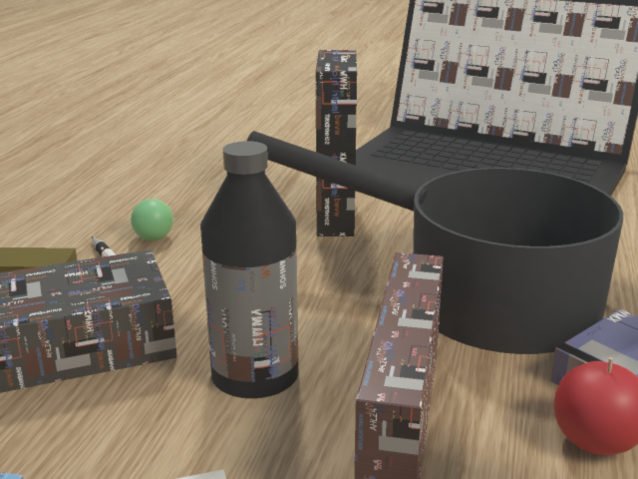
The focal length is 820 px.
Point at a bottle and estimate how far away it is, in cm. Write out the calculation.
Position in the image: (250, 279)
Endpoints: (244, 141), (255, 397)
Span in the image = sqrt((255 - 244)^2 + (397 - 141)^2) = 256 px
Physical span ≈ 18.6 cm
Depth = focal length * physical span / span in the image = 820 * 18.6 / 256 = 59.6 cm
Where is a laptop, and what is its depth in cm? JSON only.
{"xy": [512, 90], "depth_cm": 106.1}
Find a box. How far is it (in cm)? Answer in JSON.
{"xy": [336, 138], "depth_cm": 80.0}
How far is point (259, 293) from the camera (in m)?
0.560
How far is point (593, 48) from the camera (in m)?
1.011
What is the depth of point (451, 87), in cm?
109.9
